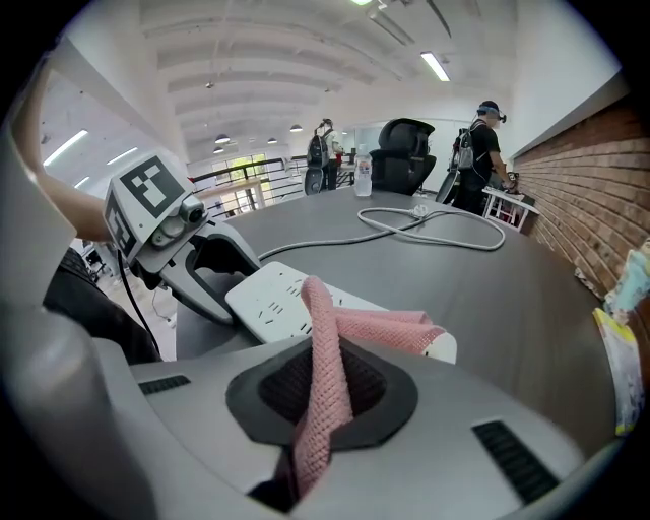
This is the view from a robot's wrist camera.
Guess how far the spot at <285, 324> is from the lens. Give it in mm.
It's roughly 127 millimetres from the lens.
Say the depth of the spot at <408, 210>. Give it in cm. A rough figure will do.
I'd estimate 40 centimetres.
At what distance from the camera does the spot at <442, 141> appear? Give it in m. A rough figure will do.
Looks like 3.11 metres.
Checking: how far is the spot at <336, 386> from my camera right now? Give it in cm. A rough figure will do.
7 centimetres, roughly.
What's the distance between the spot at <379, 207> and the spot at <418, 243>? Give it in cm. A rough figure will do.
About 23 centimetres apart.
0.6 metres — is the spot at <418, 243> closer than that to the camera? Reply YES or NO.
YES.
